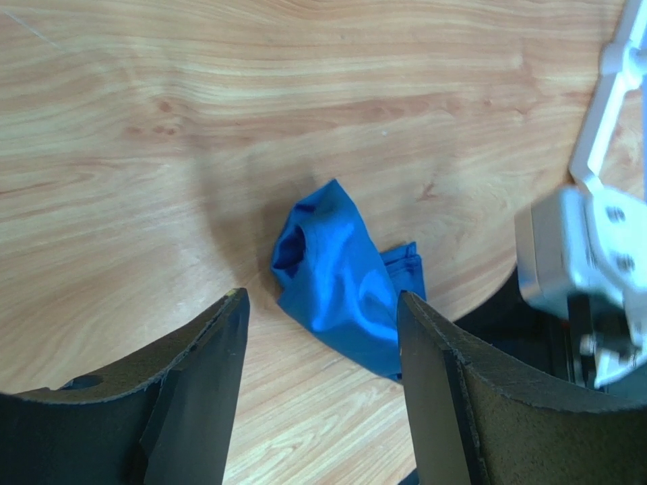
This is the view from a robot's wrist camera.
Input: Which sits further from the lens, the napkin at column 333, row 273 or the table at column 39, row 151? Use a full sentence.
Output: In terms of distance to the camera, between the table at column 39, row 151 and the napkin at column 333, row 273 the larger belongs to the napkin.
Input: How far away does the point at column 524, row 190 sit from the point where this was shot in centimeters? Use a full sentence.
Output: The point at column 524, row 190 is at a depth of 41.5 cm.
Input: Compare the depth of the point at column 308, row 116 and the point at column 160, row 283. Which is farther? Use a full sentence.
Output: Ranking the point at column 308, row 116 and the point at column 160, row 283 by depth, the farther comes out as the point at column 308, row 116.
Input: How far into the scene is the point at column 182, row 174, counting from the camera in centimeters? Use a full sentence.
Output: In camera coordinates, the point at column 182, row 174 has a depth of 20.8 cm.
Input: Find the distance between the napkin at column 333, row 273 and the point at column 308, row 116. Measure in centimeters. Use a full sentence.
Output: The napkin at column 333, row 273 and the point at column 308, row 116 sit about 9.8 cm from each other.
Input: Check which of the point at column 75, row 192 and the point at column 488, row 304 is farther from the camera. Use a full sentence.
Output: Of the point at column 75, row 192 and the point at column 488, row 304, the camera is farther from the point at column 488, row 304.
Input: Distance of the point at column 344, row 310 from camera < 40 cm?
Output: Yes.
